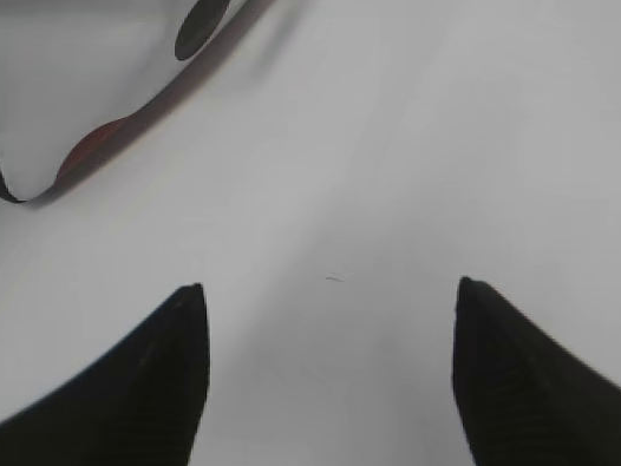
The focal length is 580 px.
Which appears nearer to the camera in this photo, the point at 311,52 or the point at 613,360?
the point at 613,360

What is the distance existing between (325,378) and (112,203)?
0.131 m

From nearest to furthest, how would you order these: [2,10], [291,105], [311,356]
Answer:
[2,10] < [311,356] < [291,105]

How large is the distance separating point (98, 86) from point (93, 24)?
0.088 ft

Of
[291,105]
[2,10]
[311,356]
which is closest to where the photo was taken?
[2,10]

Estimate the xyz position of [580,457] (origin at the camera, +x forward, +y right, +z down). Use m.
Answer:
(0.066, 0.031, 0.025)

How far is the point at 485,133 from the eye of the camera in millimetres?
336

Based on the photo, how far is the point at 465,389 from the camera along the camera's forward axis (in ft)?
0.372

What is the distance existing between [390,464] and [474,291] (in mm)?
161

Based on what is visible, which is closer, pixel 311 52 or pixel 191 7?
pixel 191 7

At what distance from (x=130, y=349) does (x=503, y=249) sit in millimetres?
245

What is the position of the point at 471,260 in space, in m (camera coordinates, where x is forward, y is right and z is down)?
(0.297, 0.083, 0.014)

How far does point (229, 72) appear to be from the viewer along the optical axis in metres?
0.331

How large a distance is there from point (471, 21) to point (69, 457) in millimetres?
376

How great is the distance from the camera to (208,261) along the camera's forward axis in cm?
27.8

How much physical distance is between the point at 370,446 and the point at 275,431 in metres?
0.040

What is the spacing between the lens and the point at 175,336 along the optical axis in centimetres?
9.8

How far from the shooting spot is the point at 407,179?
0.314m

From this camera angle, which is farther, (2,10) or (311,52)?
(311,52)

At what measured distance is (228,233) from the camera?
286 mm

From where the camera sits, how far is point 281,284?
0.910ft

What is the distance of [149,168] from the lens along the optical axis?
0.974ft

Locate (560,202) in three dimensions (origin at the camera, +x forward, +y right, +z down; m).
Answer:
(0.320, 0.140, -0.017)
